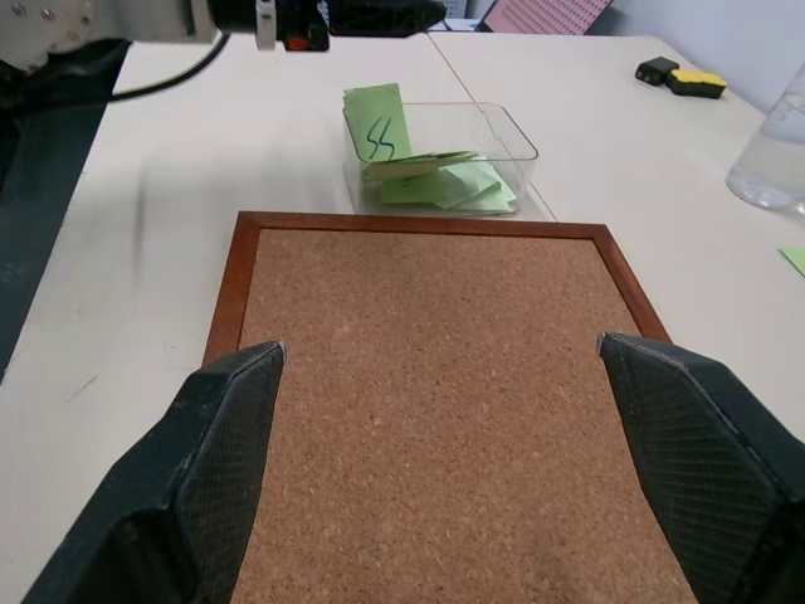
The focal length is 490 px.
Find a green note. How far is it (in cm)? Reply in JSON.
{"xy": [372, 110], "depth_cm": 42.2}
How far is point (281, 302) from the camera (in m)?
0.31
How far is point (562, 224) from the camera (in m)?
0.40
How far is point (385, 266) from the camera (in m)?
0.35
